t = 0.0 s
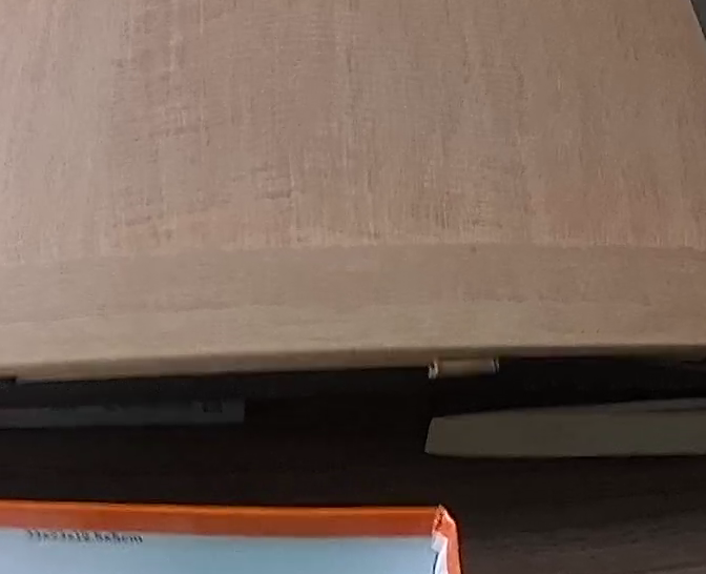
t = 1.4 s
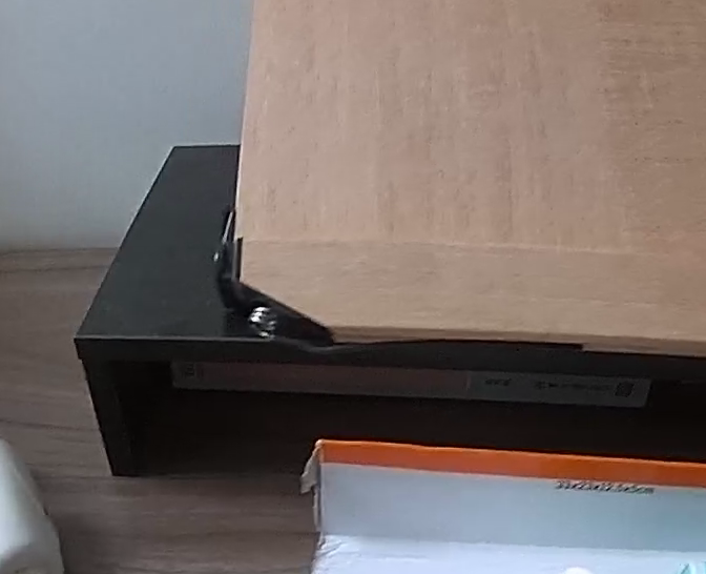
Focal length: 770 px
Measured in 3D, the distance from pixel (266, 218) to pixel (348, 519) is 5 inches.
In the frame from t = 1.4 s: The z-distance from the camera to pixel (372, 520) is 11 inches.
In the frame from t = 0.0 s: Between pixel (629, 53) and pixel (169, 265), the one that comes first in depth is pixel (169, 265).
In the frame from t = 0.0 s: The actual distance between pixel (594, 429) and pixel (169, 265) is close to 7 inches.
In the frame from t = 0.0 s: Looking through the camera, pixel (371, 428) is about 13 inches away.
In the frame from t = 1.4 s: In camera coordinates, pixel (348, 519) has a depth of 11 inches.
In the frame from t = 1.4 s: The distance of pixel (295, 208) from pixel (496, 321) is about 3 inches.
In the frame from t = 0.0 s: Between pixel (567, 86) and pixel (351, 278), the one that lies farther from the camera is pixel (567, 86).
